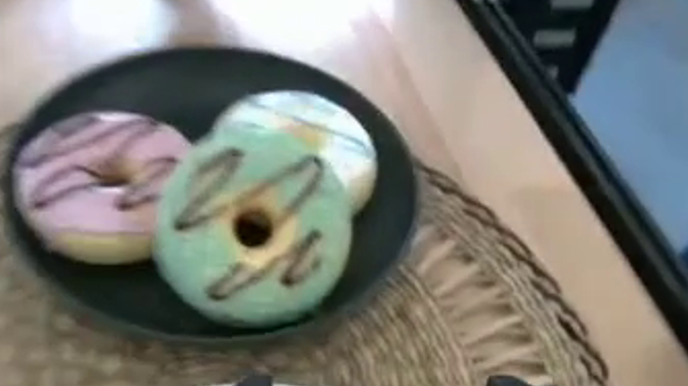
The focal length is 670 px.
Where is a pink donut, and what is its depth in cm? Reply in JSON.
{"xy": [97, 163], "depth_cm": 30.4}
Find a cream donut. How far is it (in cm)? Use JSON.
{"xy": [294, 111], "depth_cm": 33.8}
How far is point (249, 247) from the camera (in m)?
0.28
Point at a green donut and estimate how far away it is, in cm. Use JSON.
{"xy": [253, 226], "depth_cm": 28.4}
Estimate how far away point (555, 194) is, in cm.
38.7
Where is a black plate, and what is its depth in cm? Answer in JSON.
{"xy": [179, 87], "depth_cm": 36.8}
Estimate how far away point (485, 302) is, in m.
0.33
